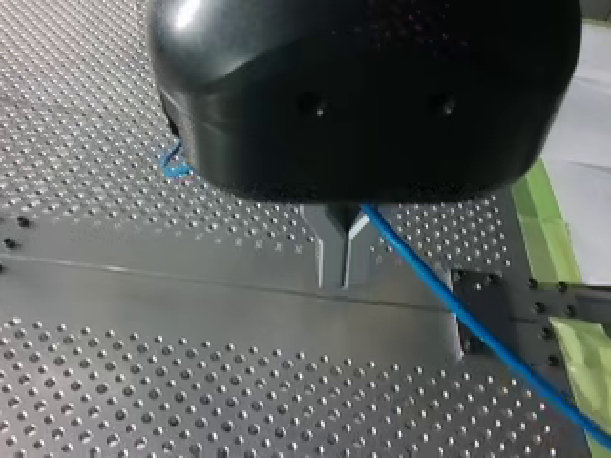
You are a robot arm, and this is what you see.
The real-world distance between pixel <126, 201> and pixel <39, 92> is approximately 0.23 meters.
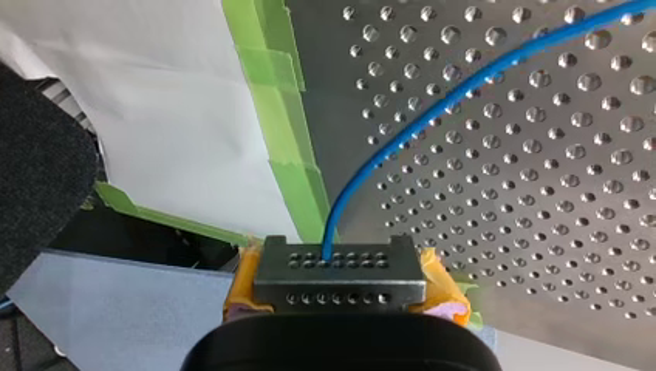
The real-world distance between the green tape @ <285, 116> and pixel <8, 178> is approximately 0.30 meters.
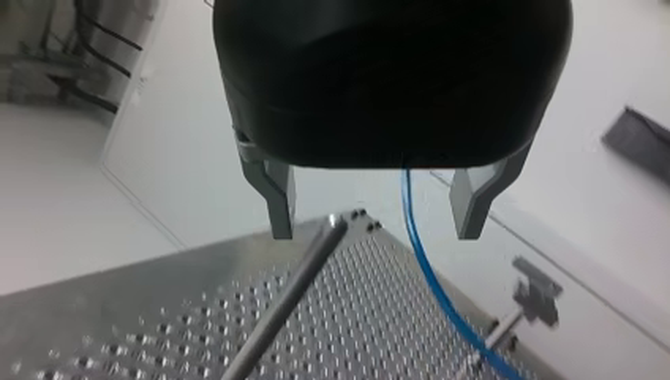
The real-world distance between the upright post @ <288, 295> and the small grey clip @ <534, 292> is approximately 0.31 meters.
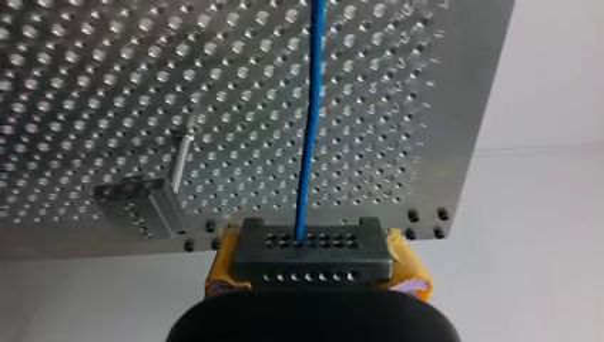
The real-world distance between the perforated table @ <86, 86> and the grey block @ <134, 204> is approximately 0.13 meters.
